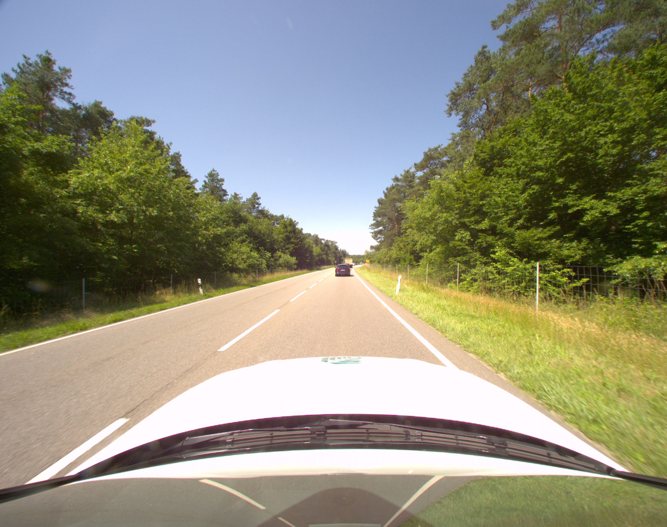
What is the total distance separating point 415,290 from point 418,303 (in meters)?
4.91

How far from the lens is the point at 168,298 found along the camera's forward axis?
479 inches

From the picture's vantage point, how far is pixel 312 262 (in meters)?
72.6

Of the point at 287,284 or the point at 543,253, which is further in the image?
the point at 287,284

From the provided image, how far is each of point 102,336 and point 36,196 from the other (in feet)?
35.4

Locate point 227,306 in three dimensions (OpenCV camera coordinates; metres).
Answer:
(-4.06, 1.62, 9.18)

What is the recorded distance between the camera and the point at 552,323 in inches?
197

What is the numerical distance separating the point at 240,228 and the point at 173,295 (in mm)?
25262

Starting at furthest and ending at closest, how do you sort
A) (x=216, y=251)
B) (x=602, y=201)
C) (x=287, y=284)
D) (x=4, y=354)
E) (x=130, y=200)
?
(x=216, y=251) → (x=287, y=284) → (x=130, y=200) → (x=602, y=201) → (x=4, y=354)

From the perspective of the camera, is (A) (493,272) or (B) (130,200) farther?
(B) (130,200)

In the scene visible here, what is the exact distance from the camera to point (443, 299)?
9.76 metres

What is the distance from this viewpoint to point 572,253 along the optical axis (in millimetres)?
10069

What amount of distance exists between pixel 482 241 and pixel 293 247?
161 ft

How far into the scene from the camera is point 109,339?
533 cm

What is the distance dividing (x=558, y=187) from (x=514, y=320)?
9.21 meters

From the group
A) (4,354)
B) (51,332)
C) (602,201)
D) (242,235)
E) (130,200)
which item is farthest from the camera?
(242,235)

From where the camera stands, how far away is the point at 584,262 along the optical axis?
35.8 ft

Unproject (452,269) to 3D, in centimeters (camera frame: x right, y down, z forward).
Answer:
(673, 43, 1467)

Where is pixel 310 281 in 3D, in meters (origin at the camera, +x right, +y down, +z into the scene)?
(-2.40, 1.69, 21.50)

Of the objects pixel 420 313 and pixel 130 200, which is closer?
pixel 420 313

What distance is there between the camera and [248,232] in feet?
122

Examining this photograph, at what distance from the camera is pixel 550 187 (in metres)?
11.5

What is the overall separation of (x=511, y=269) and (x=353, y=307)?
7.77 m
